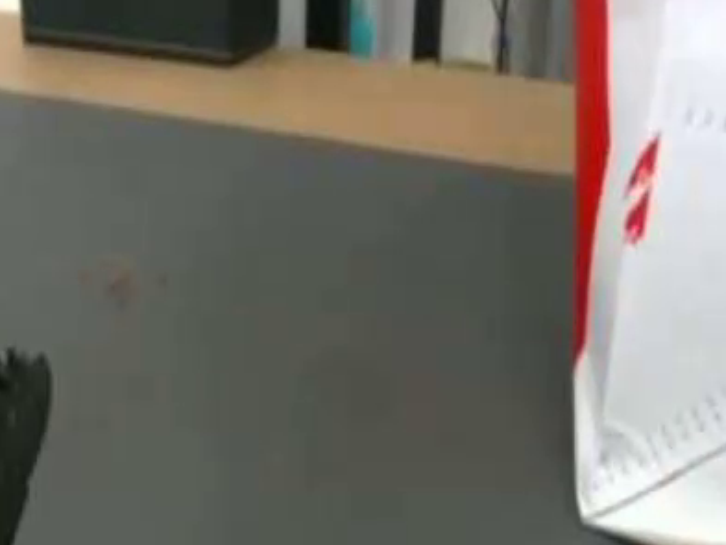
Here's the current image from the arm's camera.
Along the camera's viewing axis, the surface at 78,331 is 0.353m out.
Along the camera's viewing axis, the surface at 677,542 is 0.233m out.
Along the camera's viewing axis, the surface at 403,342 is 0.357m out.
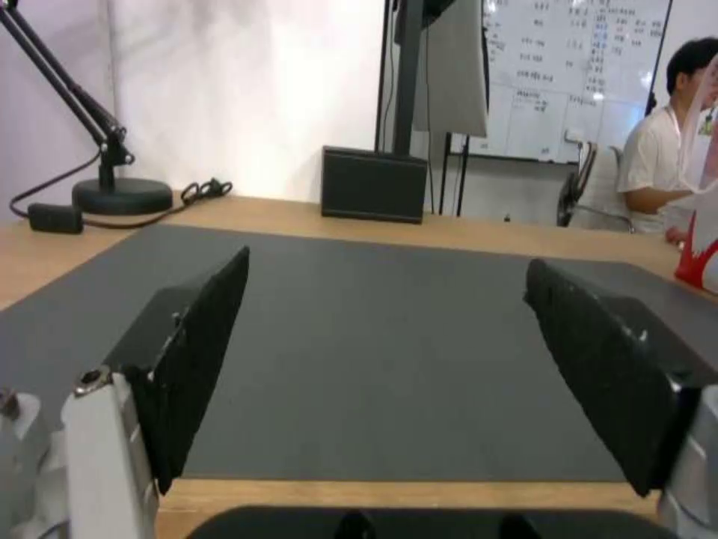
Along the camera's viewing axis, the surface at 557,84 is 2.920m out.
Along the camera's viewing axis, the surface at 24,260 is 0.377m out.
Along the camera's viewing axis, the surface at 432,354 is 0.301m out.
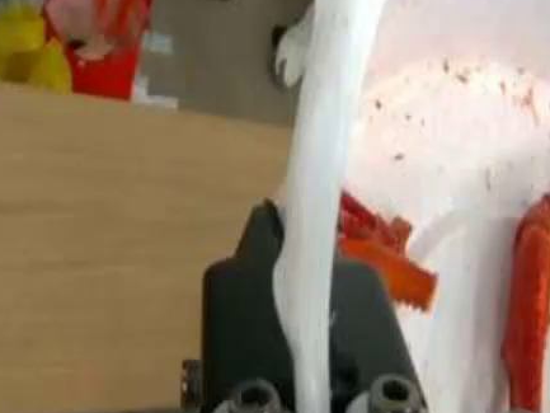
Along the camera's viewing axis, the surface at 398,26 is 0.195m out.
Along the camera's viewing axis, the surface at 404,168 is 0.203m out.
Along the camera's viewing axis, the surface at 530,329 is 0.195m out.
